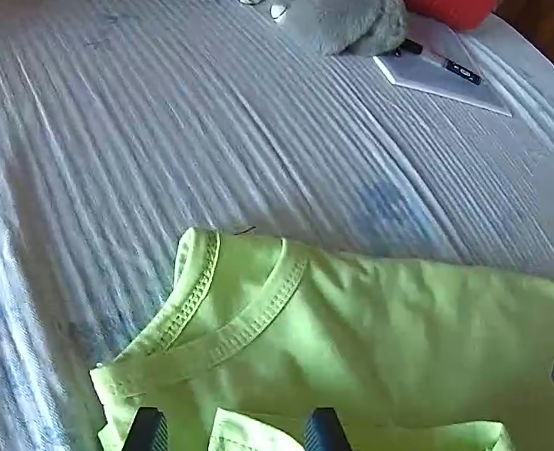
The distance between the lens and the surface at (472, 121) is 44 cm.
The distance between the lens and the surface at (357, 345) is 23 cm.
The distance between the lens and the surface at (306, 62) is 38 cm.
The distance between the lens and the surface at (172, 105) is 29 cm.
